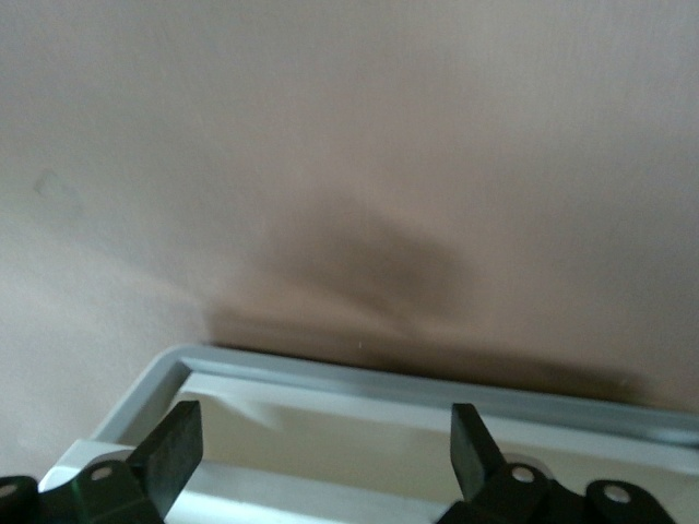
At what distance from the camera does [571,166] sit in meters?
0.150

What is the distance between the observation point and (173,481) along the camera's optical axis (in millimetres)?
127

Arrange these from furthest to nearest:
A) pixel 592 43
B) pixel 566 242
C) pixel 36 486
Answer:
pixel 566 242, pixel 592 43, pixel 36 486

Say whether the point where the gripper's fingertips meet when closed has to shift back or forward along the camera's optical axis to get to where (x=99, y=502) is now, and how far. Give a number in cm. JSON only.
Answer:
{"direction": "back", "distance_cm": 7.3}

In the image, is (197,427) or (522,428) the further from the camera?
(522,428)

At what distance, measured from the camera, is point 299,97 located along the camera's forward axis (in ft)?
0.522

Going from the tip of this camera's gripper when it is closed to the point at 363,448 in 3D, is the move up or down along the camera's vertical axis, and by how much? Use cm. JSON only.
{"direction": "down", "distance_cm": 2.5}

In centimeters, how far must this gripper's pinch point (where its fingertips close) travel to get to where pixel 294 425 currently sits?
4.9

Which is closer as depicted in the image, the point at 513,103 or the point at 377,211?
the point at 513,103

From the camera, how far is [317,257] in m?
0.195

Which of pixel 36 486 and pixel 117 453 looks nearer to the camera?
pixel 36 486

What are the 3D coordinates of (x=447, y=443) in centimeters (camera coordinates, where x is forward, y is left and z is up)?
(19.0, -4.2, -8.0)

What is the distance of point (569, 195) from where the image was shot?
0.155 meters

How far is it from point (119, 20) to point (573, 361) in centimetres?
23.7

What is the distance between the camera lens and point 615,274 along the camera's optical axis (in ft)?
0.548

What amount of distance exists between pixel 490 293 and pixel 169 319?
0.574ft

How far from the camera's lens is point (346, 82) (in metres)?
0.152

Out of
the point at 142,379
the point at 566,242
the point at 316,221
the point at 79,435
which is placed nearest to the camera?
the point at 566,242

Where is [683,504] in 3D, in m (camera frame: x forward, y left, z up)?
(0.176, -0.137, -0.099)

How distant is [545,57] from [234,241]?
5.78 inches

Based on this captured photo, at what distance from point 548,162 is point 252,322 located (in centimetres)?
16.0

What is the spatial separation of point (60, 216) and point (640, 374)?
11.56 inches

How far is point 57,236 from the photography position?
22.7 cm

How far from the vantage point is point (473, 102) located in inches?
5.76

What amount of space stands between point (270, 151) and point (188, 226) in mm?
61

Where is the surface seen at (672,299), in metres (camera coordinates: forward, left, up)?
(0.167, -0.127, -0.013)

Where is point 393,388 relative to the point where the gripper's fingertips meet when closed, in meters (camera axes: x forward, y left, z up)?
(0.038, -0.030, 0.004)
